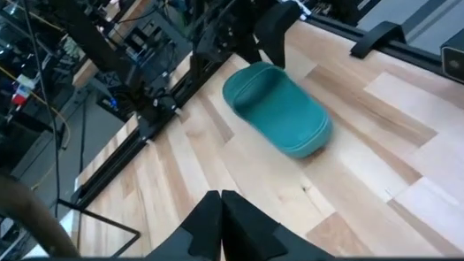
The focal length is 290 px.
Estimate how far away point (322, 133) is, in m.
0.369
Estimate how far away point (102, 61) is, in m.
0.583
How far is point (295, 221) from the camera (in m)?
0.357
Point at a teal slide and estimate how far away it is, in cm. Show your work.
Location: (267, 100)
Endpoints: (259, 130), (299, 87)
Apparent span = √((299 − 259)² + (130 − 87)²) = 59 px
True span ≈ 8.8 cm
Depth = focal length × true span ÷ apparent span = 290 × 8.8 ÷ 59 = 43.3 cm
